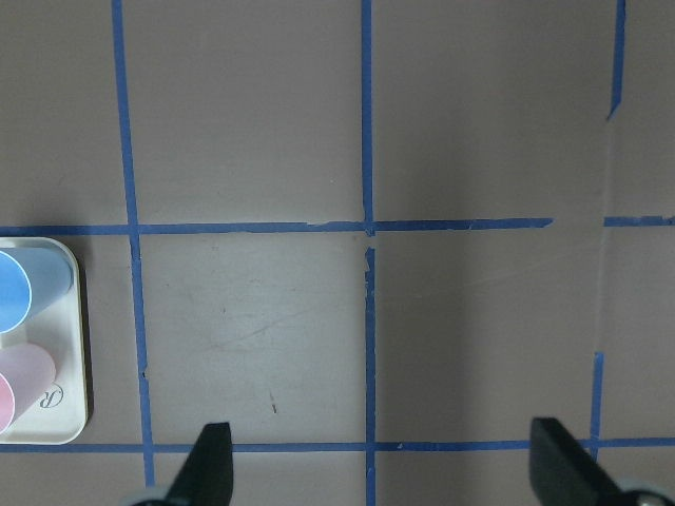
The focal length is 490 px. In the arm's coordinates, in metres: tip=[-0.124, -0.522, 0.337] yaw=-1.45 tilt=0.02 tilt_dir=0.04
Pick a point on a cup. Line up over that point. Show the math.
Cup: pixel (36, 274)
Where the gripper would land: (354, 279)
Gap right in the image ≈ -0.289 m
Gap up in the image ≈ 0.021 m
Image right, in the arm's axes = (cos(yaw), sin(yaw)) = (cos(-1.45), sin(-1.45)) = (0.121, -0.993)
Image up, in the arm's axes = (-sin(yaw), cos(yaw)) = (0.993, 0.121)
Move = gap right · image right + gap up · image up = -0.289 · (0.121, -0.993) + 0.021 · (0.993, 0.121) = (-0.014, 0.290) m
Target = tip + move = (-0.124, -0.522) + (-0.014, 0.290) = (-0.138, -0.232) m
Distance to move = √((-0.014)² + 0.290²) = 0.290 m
Lined up before moving (within 0.02 m)? 0.290 ≥ 0.02, so no
